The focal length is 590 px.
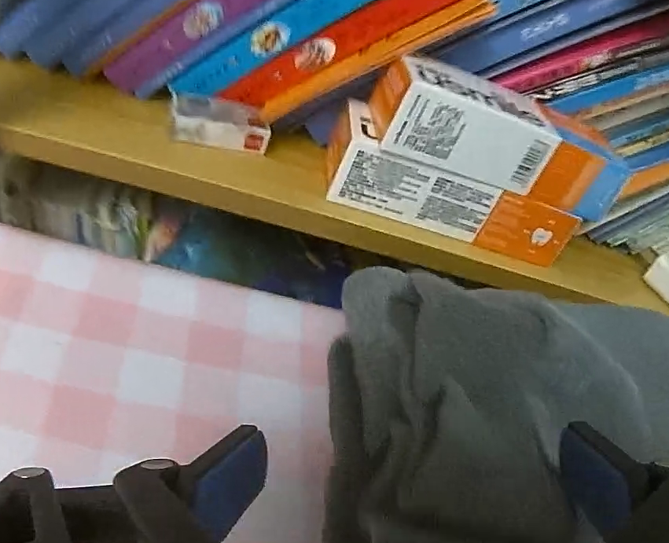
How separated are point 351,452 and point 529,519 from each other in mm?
51

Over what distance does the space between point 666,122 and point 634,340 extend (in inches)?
7.42

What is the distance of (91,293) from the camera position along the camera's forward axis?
0.26 meters

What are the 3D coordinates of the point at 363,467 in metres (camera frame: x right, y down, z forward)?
(0.007, 0.051, 0.147)

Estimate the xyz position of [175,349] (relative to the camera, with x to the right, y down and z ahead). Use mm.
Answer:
(-70, 33, 251)

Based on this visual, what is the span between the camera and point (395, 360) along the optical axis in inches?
6.43

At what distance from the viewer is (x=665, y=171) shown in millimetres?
342

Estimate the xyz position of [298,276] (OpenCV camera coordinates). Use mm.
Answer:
(-23, 3, 377)

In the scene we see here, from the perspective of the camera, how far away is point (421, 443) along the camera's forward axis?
5.77 inches

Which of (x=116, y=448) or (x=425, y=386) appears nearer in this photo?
(x=425, y=386)

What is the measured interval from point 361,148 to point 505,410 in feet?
0.55

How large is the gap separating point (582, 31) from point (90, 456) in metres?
0.33

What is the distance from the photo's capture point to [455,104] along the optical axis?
0.884ft

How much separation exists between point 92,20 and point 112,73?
0.112 feet

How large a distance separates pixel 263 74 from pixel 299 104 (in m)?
0.03

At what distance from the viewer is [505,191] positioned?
12.00 inches

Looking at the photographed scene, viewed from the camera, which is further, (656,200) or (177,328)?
(656,200)

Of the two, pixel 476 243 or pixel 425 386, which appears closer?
pixel 425 386

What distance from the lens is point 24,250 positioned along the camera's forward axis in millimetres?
259

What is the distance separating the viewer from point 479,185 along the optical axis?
0.987 ft

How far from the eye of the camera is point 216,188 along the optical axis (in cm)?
28.8

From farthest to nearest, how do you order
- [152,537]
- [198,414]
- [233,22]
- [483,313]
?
[233,22], [198,414], [483,313], [152,537]

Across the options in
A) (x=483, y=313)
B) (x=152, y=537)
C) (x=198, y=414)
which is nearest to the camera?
(x=152, y=537)
